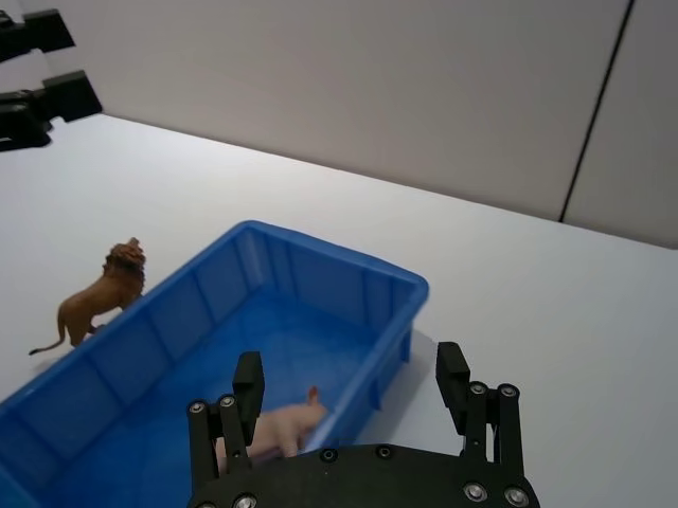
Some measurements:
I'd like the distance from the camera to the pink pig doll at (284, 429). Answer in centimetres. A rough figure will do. Around 26 cm.
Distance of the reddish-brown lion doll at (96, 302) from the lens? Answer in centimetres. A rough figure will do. Depth: 35 cm.
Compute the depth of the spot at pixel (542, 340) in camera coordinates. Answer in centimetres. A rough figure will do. I'd estimate 33 cm.
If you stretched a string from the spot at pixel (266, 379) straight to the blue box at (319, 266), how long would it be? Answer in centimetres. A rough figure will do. I'd say 10 cm.
